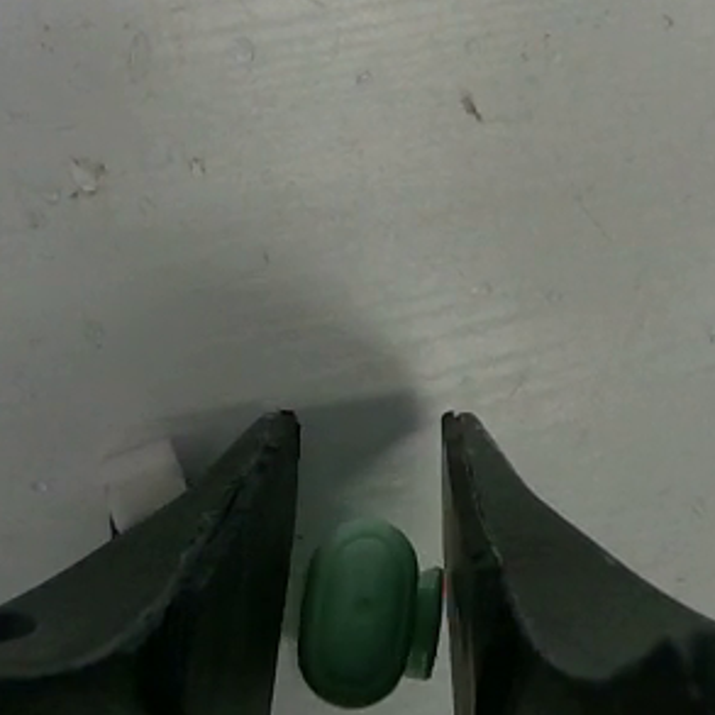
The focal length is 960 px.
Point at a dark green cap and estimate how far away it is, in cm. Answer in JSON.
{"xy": [364, 613], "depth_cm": 13.5}
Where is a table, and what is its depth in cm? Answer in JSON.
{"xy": [613, 47], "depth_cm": 16.0}
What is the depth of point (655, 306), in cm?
17.2
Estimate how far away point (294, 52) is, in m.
0.141
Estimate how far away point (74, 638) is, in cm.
7.1
